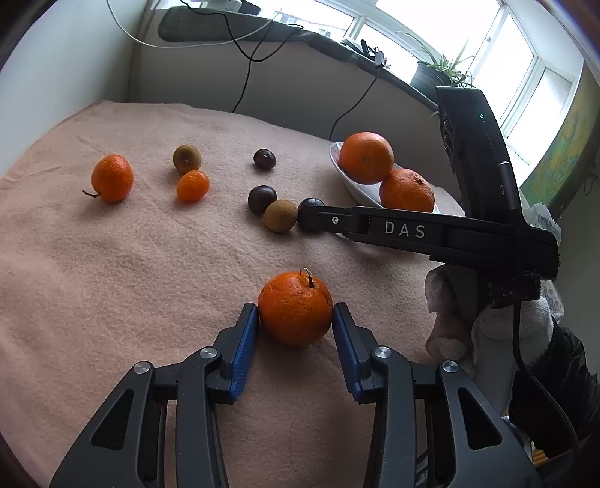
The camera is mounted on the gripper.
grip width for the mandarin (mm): 38
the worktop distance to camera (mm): 106
